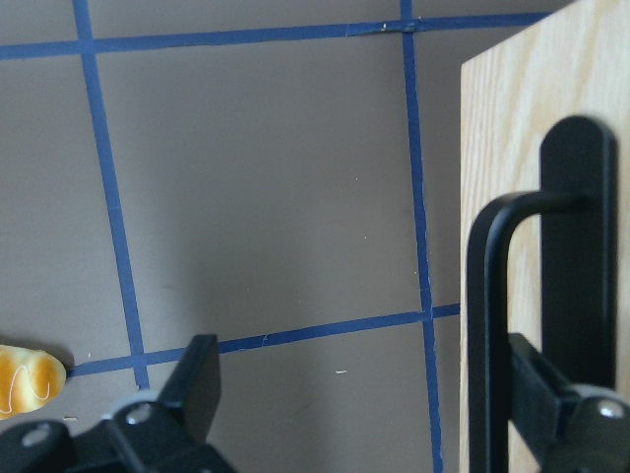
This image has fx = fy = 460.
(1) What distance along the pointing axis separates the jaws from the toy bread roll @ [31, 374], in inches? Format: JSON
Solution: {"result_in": 5.8}
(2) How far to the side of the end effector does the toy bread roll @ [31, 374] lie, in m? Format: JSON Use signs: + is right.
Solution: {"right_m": -0.222}
